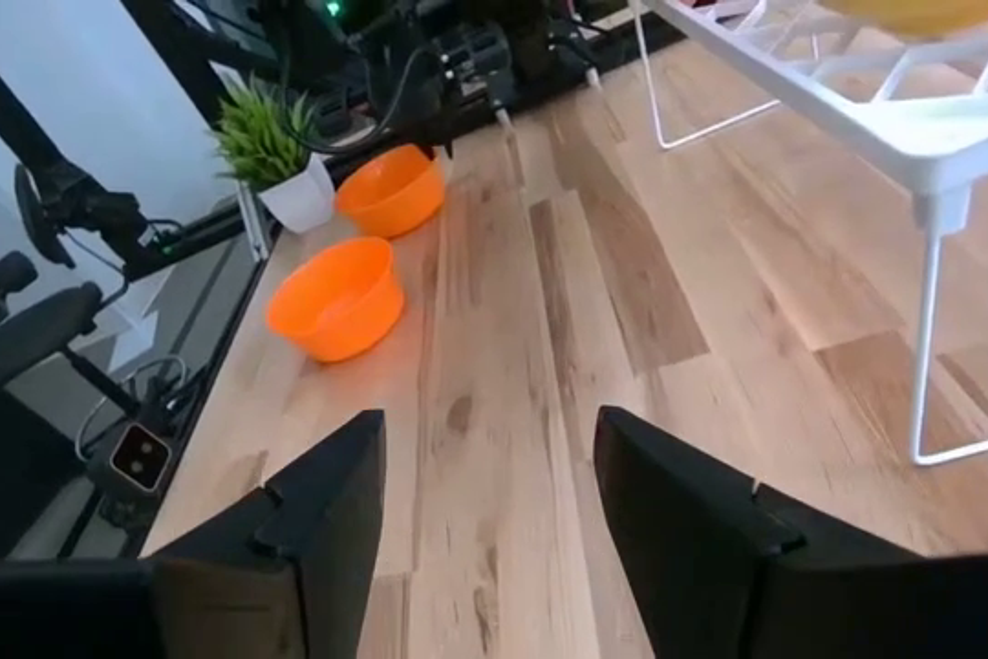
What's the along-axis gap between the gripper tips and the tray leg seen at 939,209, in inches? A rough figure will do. 3 inches
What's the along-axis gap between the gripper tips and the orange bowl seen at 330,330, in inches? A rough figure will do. 13 inches
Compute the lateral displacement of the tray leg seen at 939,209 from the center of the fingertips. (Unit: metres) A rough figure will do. 0.13 metres right
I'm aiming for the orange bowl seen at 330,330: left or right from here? Left
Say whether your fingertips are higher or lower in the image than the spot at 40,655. Higher
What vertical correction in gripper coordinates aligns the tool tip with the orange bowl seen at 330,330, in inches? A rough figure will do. 4 inches down
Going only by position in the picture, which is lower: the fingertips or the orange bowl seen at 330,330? The fingertips
